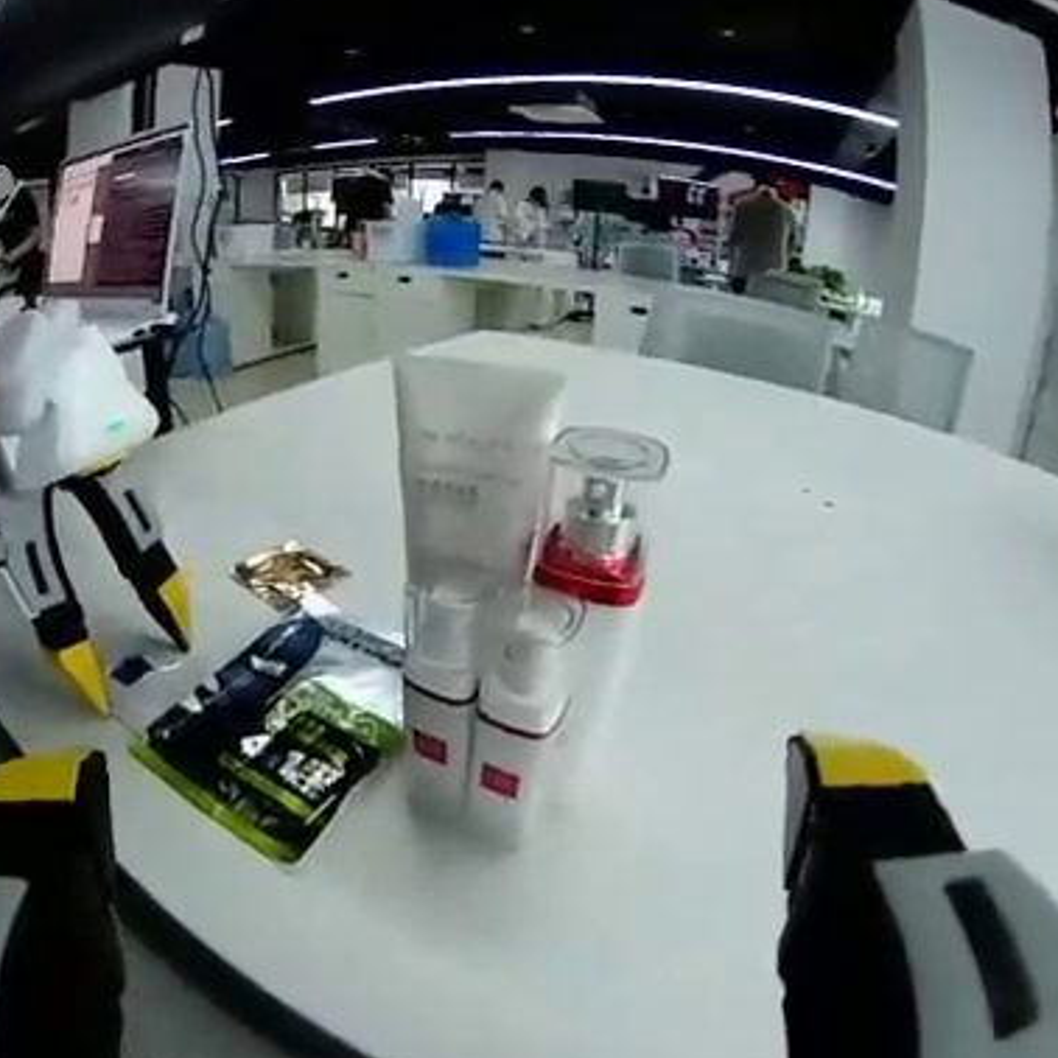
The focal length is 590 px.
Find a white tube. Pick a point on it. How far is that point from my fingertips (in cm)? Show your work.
Where the fingertips would meet: at (501, 732), depth ≈ 12.8 cm
White tube: at (477, 421), depth ≈ 19.5 cm
Ahead = object depth - fingertip depth = 19.5 - 12.8 = 6.7 cm
Right of the fingertips ≈ -0.3 cm
Down from the fingertips ≈ -7.9 cm
Total distance = √(ahead² + right² + down²) = √(6.7² + (-0.3)² + (-7.9)²) = 10.4 cm
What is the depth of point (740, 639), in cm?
34.6
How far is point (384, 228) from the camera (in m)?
2.869
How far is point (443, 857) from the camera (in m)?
0.213
